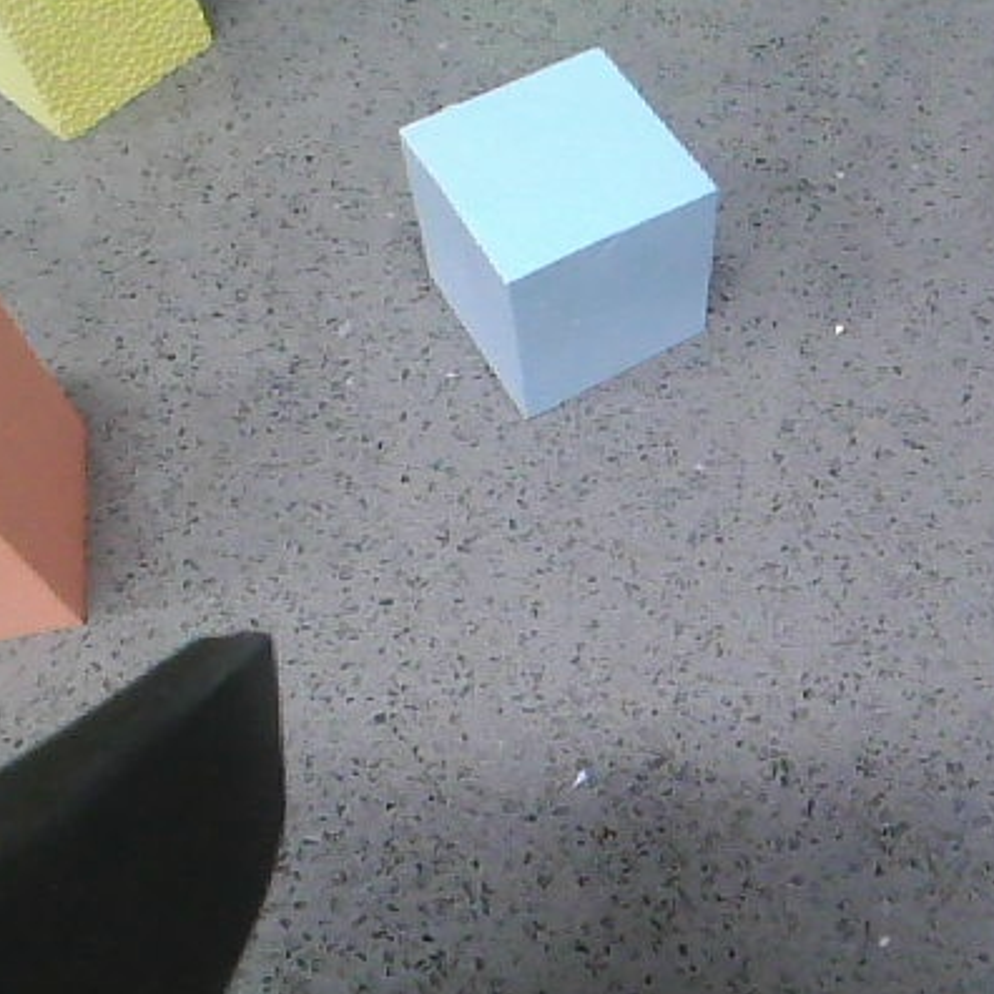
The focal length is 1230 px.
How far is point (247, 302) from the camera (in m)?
0.36
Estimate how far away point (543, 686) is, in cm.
30.0
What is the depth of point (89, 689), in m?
0.30
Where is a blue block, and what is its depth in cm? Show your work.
Position in the image: (563, 204)
Opposite edges: (502, 88), (637, 359)
Size in pixels = √((637 − 502)² + (359 − 88)²) = 303 px
Real size ≈ 8.1 cm
Distance = focal length × real size ÷ size in pixels = 1230 × 8.1 ÷ 303 = 32.9 cm
